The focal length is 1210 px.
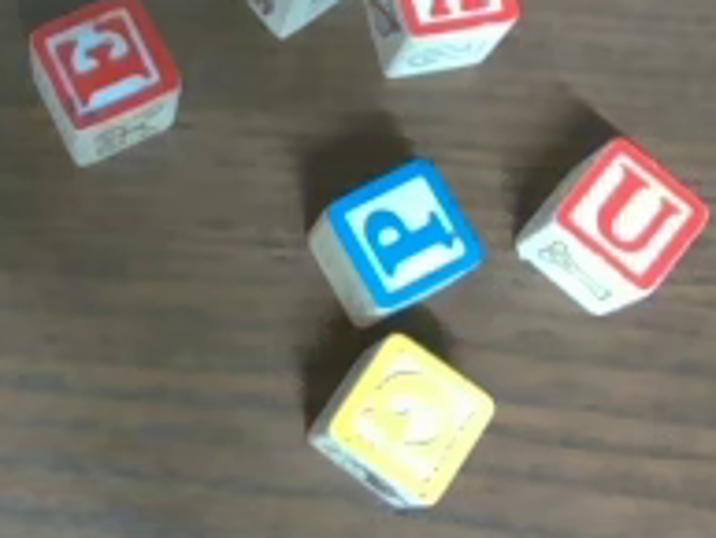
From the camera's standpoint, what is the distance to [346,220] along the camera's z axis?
30.0 cm

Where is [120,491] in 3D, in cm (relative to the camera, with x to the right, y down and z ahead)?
(-6.1, 5.6, 30.5)

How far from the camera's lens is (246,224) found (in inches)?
12.82

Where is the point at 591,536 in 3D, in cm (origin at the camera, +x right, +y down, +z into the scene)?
(5.7, 6.8, 32.8)

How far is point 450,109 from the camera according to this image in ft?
1.131

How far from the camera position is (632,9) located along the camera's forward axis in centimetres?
36.2

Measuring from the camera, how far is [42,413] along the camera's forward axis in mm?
304

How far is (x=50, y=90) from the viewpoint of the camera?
0.297 m

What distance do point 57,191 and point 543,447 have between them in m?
0.144

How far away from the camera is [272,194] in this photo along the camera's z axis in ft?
1.079

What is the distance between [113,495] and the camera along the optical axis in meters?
0.304

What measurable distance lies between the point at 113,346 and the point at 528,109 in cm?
13.4

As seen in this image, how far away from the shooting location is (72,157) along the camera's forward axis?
31.8cm

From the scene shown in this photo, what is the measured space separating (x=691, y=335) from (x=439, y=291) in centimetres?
6.9

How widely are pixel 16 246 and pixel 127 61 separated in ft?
0.193

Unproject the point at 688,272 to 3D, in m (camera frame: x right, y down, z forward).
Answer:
(0.087, 0.000, 0.349)
